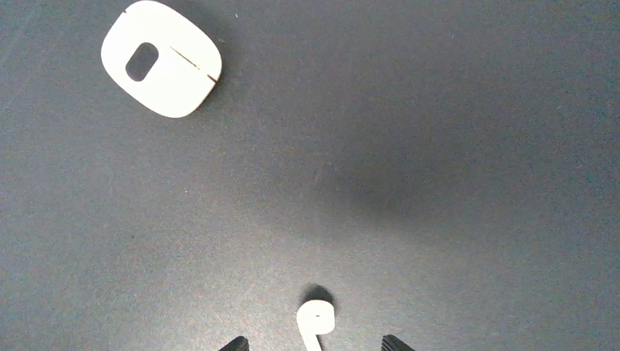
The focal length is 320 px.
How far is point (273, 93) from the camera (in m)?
0.164
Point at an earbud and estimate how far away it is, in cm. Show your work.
Pixel: (315, 314)
Edges: (297, 325), (334, 325)
Size in pixels = 334 − 297 = 37 px
True size ≈ 1.8 cm
Depth = focal length × true size / size in pixels = 320 × 1.8 / 37 = 15.6 cm
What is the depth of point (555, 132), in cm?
15.5
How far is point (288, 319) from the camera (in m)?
0.163
